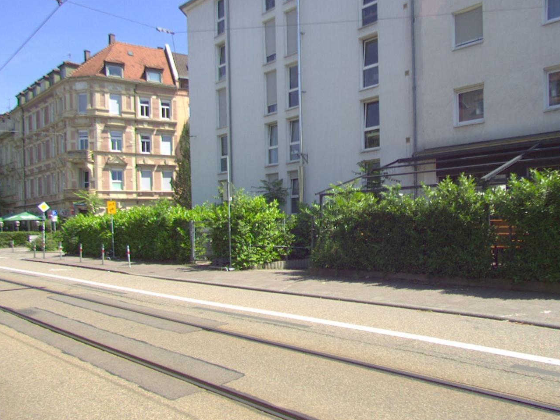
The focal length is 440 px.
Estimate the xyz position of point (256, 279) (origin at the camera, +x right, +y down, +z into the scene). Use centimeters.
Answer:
(-71, 215, 1388)

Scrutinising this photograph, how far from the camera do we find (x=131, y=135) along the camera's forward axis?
44.5 meters

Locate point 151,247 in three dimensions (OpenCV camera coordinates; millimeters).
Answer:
(-5933, 1686, 20779)

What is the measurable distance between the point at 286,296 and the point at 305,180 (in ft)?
37.9

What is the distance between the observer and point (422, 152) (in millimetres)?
17280

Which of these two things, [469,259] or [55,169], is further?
[55,169]

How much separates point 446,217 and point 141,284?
9326mm

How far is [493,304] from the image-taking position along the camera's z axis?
8.24 metres

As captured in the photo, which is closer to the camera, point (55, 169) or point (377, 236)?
point (377, 236)

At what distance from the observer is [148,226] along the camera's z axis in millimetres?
20920

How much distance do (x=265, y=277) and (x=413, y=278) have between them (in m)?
5.10

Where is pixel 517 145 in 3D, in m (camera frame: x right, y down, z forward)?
(8.10, -2.14, 14.43)

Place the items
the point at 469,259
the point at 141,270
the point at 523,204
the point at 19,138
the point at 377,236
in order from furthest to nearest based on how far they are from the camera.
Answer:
the point at 19,138, the point at 141,270, the point at 377,236, the point at 469,259, the point at 523,204

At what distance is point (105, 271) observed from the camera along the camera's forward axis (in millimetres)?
18754

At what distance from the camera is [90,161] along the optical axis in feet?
142

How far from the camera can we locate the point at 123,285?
13625 mm

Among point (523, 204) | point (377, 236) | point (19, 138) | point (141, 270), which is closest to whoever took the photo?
point (523, 204)

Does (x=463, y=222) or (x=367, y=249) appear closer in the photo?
(x=463, y=222)

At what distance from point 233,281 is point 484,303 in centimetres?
788

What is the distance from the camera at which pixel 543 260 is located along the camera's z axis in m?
8.76

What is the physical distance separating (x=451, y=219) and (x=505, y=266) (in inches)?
62.2

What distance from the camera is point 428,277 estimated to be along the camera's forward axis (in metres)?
10.8

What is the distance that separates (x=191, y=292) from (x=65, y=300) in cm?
287
